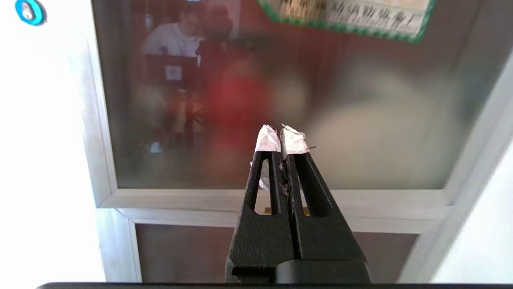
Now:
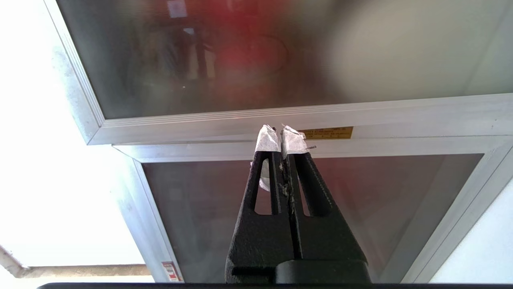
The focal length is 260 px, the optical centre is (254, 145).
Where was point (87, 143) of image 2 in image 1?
[97, 205]
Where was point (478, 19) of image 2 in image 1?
[402, 138]
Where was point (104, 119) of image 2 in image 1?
[117, 188]
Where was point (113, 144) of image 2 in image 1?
[116, 207]
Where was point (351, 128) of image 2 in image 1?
hidden
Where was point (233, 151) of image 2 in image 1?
[220, 221]
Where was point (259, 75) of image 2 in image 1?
[246, 163]
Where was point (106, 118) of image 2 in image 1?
[118, 187]
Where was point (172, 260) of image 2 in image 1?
out of view
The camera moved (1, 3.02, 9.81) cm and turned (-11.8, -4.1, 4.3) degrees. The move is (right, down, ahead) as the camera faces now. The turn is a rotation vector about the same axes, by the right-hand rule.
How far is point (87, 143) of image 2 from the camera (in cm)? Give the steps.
Match in image 1: (97, 205)
Lens distortion: small
With the camera's turn undone = (97, 205) rotated by (11.8, 4.1, -4.3) degrees = (128, 159)
Parallax in x = 128 - 87 = 41 px
Pixels from centre = 128 - 254 = -126 px
Depth = (focal length * move right - pixels from centre * move ahead) / parallax = (260 * 1 - (-126) * 9.81) / 41 = (260 - (-1236.06)) / 41 = 1496.06 / 41 = 36.5 cm
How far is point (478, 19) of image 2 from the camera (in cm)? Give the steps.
Match in image 1: (402, 138)
Lens distortion: too large to triangulate
Depth by eye: about 29.4 cm
